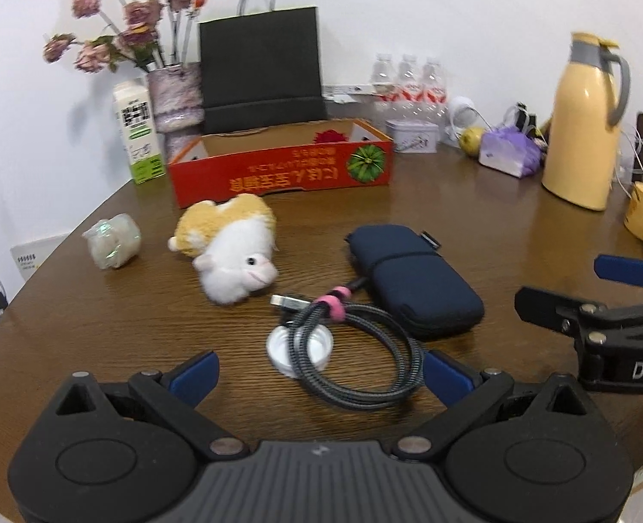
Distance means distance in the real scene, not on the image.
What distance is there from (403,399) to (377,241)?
0.474 feet

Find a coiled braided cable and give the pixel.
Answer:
(357, 344)

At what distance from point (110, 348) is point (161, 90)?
1.870 feet

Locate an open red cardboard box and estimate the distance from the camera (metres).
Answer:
[279,176], 0.445 metres

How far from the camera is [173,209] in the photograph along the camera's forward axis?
0.456 meters

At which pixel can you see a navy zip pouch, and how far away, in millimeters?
[413, 275], 233 millimeters

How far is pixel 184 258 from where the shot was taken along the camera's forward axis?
32.7cm

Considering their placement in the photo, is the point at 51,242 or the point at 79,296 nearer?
the point at 79,296

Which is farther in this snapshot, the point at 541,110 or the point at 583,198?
the point at 541,110

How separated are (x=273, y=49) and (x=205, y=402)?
24.93 inches

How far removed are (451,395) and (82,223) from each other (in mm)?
611

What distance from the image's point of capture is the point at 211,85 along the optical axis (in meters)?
0.572

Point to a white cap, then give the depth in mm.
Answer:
(279, 349), 196 mm

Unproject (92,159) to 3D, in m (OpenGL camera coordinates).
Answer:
(-0.661, 0.302, -0.717)

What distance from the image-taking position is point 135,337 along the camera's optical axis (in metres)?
0.229

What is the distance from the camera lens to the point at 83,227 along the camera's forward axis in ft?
1.453

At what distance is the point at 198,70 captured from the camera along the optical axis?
564 mm

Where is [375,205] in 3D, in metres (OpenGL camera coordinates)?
(0.070, 0.073, -0.414)

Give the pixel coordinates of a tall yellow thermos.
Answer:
(585, 120)

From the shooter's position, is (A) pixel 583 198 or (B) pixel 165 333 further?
(A) pixel 583 198

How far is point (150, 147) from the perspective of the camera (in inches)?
23.49

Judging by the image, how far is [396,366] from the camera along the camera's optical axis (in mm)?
199

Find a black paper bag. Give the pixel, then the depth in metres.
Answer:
(261,65), 0.559 metres
